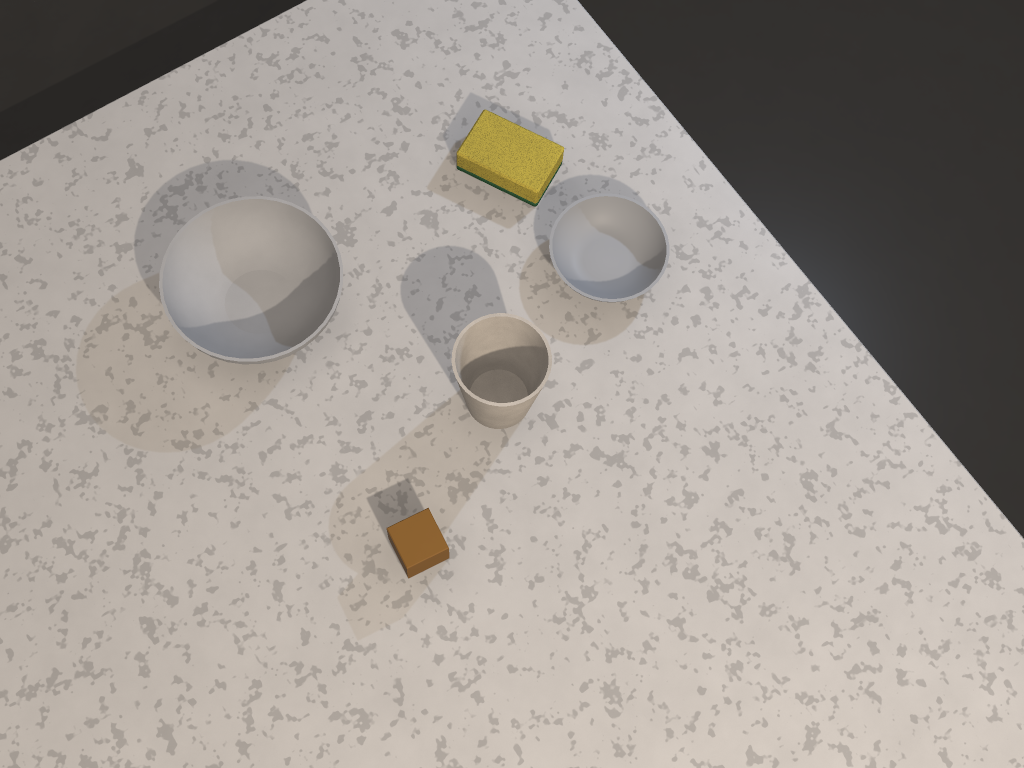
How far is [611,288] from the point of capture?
123.8 cm

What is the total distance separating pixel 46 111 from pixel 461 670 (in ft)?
2.52

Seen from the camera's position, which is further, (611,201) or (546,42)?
(546,42)

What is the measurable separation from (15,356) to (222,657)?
1.130ft

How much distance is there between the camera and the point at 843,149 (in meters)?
2.02

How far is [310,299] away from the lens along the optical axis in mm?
1218

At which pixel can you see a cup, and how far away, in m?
[501, 368], 1.203 m

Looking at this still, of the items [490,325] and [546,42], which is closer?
[490,325]

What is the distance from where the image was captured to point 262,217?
1.22 meters

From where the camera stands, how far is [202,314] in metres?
1.20

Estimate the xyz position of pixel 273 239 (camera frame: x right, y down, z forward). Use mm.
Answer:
(-226, -137, 1228)

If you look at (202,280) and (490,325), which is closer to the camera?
(490,325)

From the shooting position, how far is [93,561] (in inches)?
44.52

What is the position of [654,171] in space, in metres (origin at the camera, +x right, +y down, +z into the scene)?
(0.142, -0.211, 1.291)

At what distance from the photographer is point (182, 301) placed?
3.909 feet

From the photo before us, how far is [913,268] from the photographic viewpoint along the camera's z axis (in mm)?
1956

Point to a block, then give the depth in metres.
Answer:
(418, 542), 1.108 metres

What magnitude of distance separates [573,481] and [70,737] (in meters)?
0.48

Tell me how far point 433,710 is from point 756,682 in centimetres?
27.8
